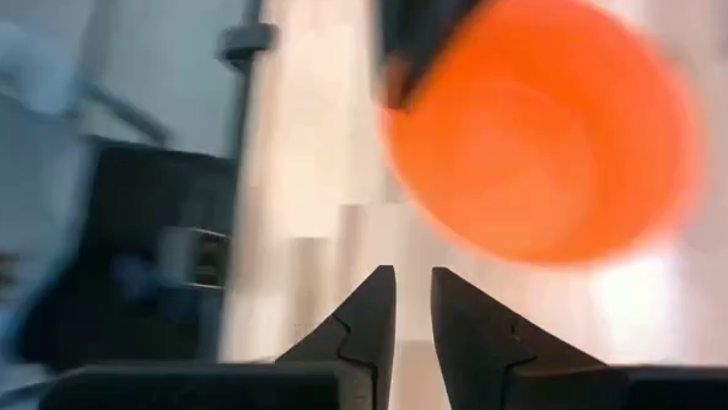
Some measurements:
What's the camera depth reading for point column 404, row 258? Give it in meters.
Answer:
Approximately 0.292 meters.
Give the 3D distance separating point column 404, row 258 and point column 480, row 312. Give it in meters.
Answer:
Approximately 0.217 meters.
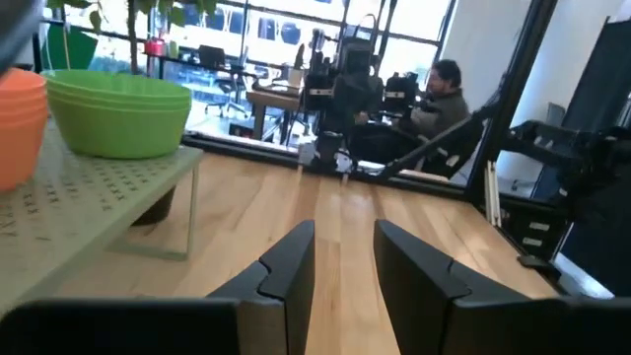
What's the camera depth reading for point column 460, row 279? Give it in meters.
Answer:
Approximately 0.066 meters.
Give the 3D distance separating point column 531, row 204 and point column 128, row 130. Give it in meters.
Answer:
Approximately 0.853 meters.
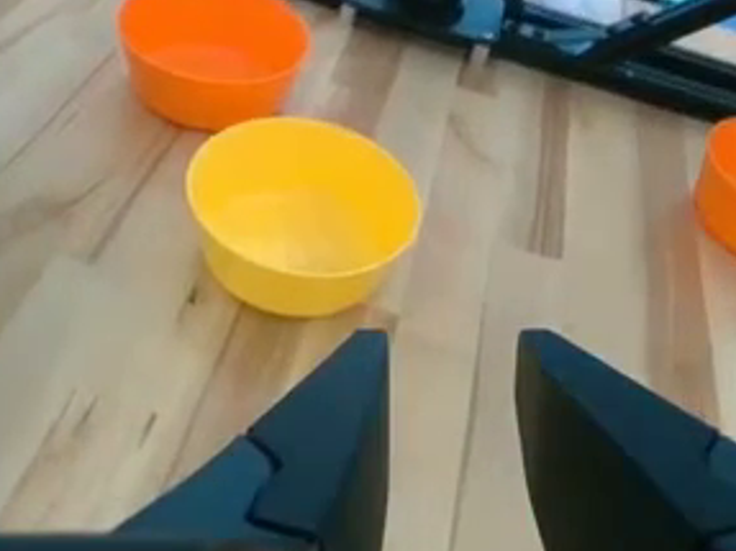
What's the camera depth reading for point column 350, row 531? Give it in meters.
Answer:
Approximately 0.070 meters.
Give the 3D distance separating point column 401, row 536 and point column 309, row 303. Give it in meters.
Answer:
Approximately 0.120 meters.
